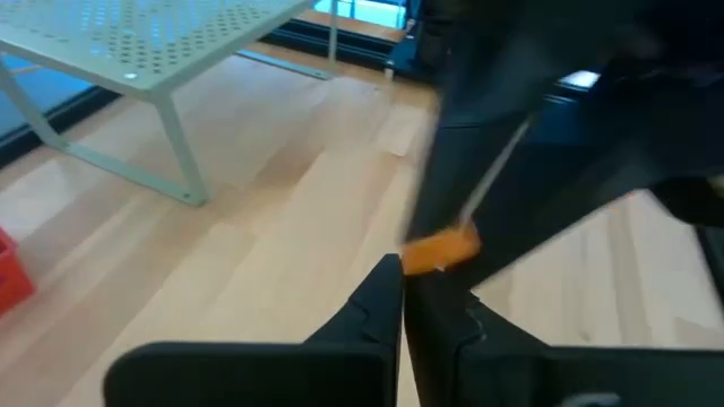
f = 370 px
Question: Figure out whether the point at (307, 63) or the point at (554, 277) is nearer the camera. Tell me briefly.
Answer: The point at (554, 277), by the look of it.

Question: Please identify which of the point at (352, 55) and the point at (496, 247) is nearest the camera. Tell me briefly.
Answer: The point at (496, 247) is nearer.

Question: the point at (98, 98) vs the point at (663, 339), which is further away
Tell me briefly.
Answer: I'd go with the point at (98, 98).

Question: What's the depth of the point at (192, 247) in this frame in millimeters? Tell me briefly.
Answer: Its depth is about 333 millimeters.

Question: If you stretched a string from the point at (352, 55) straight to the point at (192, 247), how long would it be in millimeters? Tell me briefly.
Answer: That's roughly 403 millimeters.

